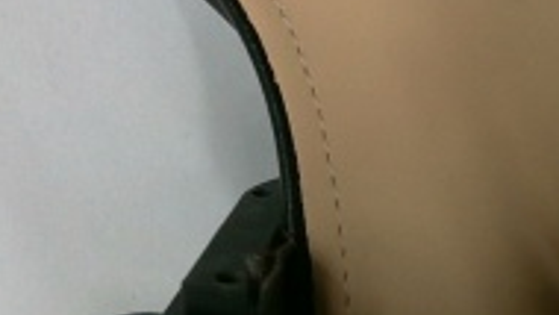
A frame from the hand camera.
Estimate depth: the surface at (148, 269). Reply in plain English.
From the viewpoint of this photo, the surface at (148, 269) is 0.124 m away.

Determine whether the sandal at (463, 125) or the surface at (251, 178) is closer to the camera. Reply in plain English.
Of the sandal at (463, 125) and the surface at (251, 178), nearest the camera position is the sandal at (463, 125).

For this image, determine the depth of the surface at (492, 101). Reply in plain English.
The surface at (492, 101) lies at roughly 0.073 m from the camera.

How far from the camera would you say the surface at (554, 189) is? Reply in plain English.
In camera coordinates, the surface at (554, 189) has a depth of 0.072 m.

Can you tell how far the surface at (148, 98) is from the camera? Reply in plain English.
The camera sees the surface at (148, 98) at a depth of 0.116 m.

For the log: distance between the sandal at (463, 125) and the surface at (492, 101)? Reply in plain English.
Straight-line distance, the sandal at (463, 125) to the surface at (492, 101): 0.004 m.

